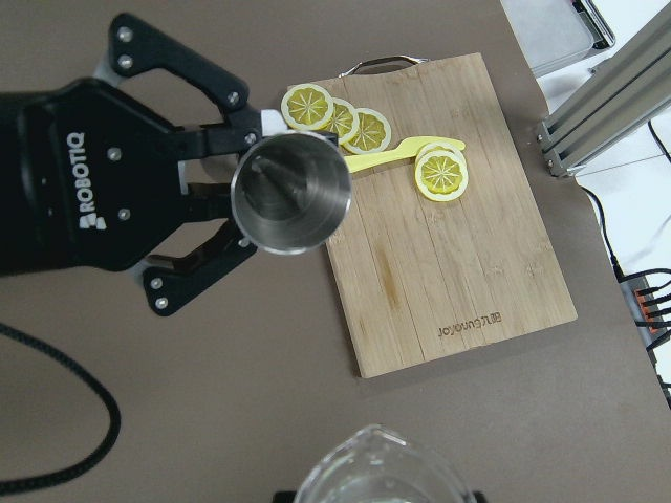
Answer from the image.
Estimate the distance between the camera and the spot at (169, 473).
45.1 centimeters.
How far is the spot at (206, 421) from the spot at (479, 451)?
27.2 centimeters.
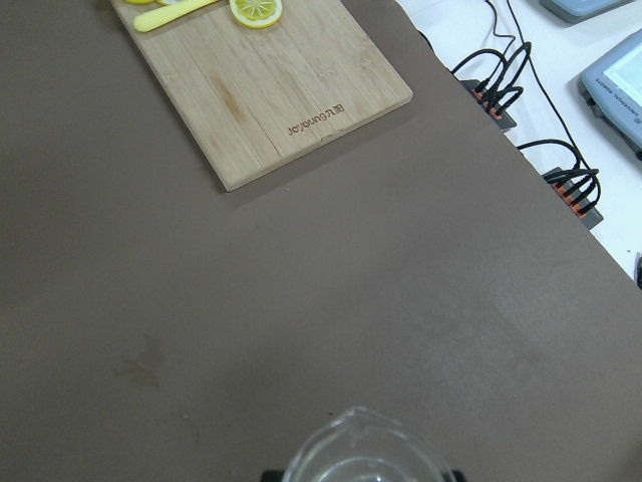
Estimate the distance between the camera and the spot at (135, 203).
46.1 centimeters.
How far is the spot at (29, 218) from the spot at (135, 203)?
9.8 centimeters.
